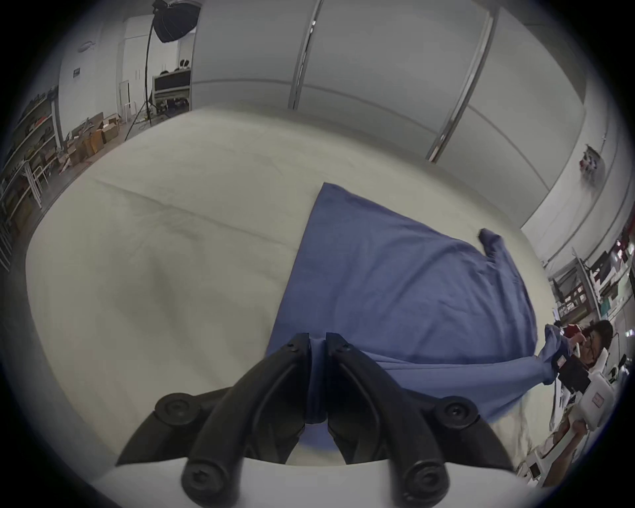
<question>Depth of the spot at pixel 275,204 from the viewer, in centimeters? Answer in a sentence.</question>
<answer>The distance from the camera to the spot at pixel 275,204 is 26.7 centimetres.</answer>
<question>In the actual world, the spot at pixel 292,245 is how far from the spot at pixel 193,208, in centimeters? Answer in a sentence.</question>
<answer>A straight line from the spot at pixel 292,245 to the spot at pixel 193,208 would be 15.9 centimetres long.</answer>
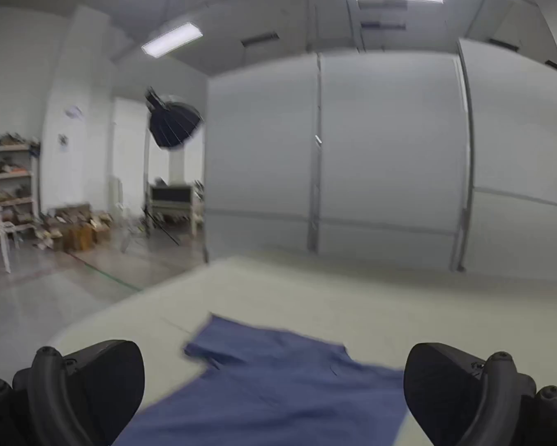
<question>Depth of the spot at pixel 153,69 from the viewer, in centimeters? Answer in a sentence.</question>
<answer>The distance from the camera to the spot at pixel 153,69 is 570.5 centimetres.</answer>
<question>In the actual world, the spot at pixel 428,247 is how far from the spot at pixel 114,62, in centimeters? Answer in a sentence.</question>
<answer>A straight line from the spot at pixel 428,247 to the spot at pixel 114,62 would be 753.8 centimetres long.</answer>
